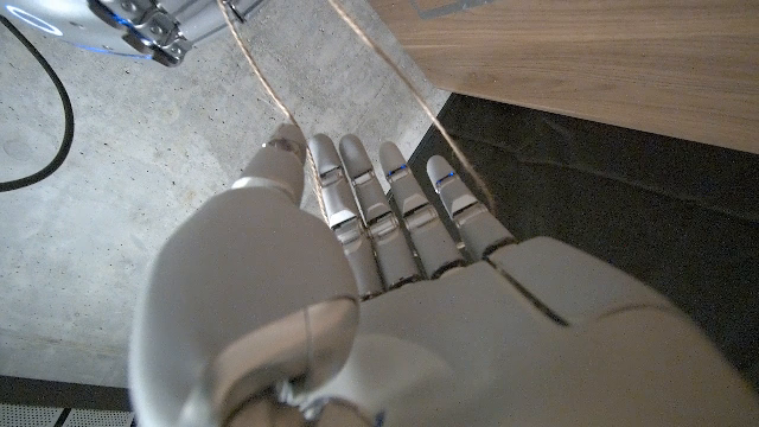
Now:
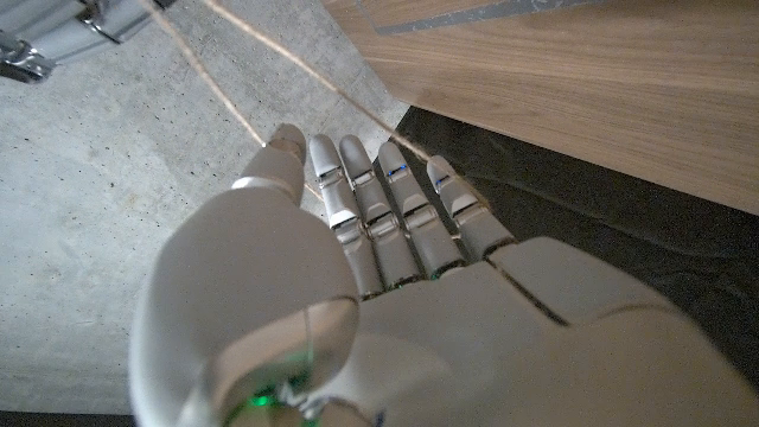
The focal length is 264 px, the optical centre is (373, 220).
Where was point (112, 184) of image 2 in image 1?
[173, 182]
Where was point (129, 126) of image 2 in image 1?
[188, 128]
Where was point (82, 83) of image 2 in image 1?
[149, 90]
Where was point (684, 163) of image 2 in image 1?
out of view
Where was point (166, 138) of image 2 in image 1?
[219, 137]
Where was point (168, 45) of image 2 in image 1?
[221, 49]
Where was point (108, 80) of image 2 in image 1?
[170, 85]
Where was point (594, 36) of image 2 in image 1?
out of view
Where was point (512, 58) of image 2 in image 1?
[585, 25]
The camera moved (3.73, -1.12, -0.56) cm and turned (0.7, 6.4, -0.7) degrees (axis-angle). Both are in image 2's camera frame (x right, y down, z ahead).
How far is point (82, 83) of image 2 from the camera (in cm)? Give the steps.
Same point in image 1: (149, 90)
Lens distortion: small, but non-square pixels can throw off triangulation
Depth by eye ≈ 61.4 cm
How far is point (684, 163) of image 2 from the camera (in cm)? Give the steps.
Same point in image 1: out of view, so can't triangulate
Depth by eye ≈ 30.3 cm
